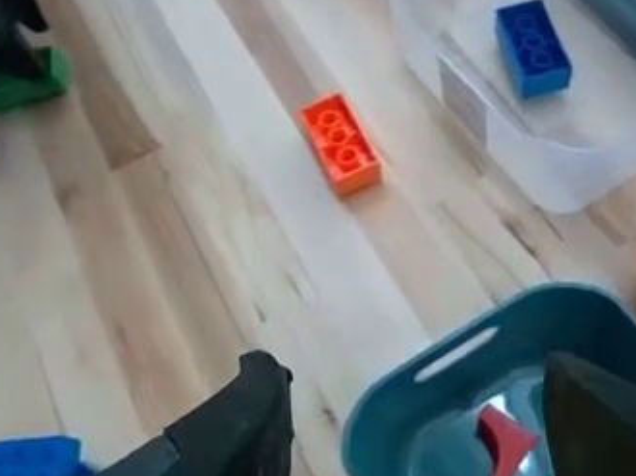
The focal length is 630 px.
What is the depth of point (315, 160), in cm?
43.0
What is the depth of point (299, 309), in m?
0.388
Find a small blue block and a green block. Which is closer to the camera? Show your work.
Small blue block: pixel (538, 64), depth ≈ 40.1 cm
Green block: pixel (6, 91), depth ≈ 47.3 cm
Comparison: 40.1 < 47.3
Answer: small blue block
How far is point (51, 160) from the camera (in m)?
0.462
